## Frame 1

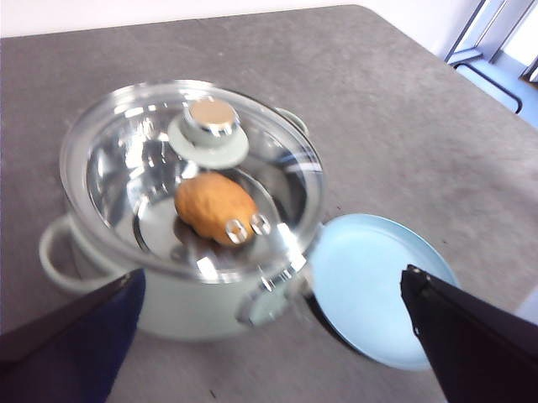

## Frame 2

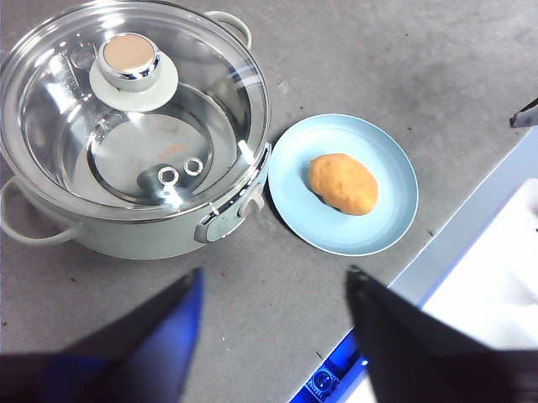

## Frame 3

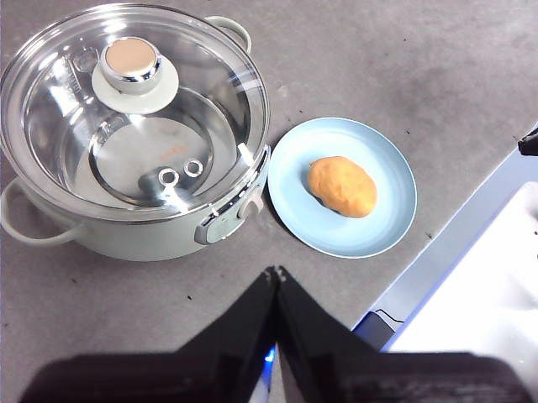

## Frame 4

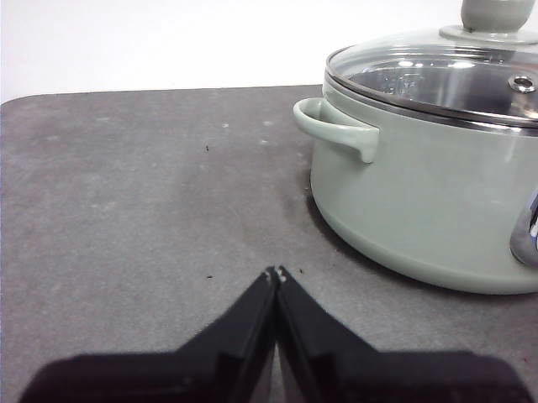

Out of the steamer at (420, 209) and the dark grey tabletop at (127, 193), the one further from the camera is the dark grey tabletop.
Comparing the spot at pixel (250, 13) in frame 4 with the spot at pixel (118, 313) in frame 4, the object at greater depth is the spot at pixel (250, 13) in frame 4.
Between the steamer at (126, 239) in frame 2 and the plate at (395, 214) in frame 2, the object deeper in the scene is the plate.
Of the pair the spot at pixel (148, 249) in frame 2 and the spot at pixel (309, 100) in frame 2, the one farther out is the spot at pixel (309, 100) in frame 2.
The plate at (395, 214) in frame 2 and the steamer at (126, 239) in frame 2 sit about 328 mm from each other.
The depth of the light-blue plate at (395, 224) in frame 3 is 491 mm.
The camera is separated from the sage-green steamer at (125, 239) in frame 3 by 341 mm.
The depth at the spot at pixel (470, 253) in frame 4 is 243 mm.
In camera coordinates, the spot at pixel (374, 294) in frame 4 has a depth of 286 mm.
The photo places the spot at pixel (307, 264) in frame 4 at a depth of 314 mm.
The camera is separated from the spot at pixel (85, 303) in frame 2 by 406 mm.
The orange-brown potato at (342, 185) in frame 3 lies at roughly 459 mm from the camera.
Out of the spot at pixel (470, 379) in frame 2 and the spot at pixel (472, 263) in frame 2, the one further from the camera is the spot at pixel (472, 263) in frame 2.
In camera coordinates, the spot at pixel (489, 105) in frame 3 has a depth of 618 mm.
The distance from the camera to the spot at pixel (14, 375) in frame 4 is 229 mm.
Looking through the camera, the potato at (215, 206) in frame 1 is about 376 mm away.
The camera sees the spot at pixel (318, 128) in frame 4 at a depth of 248 mm.
